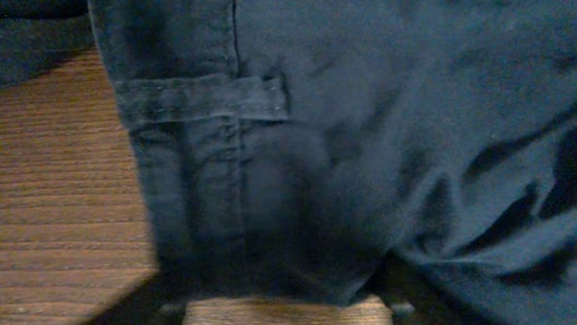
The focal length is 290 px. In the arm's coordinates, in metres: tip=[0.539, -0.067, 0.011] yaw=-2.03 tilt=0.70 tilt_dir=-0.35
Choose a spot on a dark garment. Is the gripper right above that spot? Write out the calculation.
Dark garment: pixel (352, 127)
Spot straight below the gripper: (289, 263)
Offset right in the image ~ 0.024 m
Offset up in the image ~ 0.052 m
Image right, in the arm's axes = (cos(yaw), sin(yaw)) = (cos(-2.03), sin(-2.03)) = (-0.443, -0.896)
Image up, in the arm's axes = (-sin(yaw), cos(yaw)) = (0.896, -0.443)
Move = offset right * image right + offset up * image up = 0.024 * (-0.443, -0.896) + 0.052 * (0.896, -0.443) = (0.036, -0.045) m
Target = tip + move = (0.539, -0.067) + (0.036, -0.045) = (0.575, -0.112) m
Distance to move = sqrt(0.036**2 + (-0.045)**2) = 0.058 m
Lined up (within 0.02 m)? 0.058 >= 0.02, so no
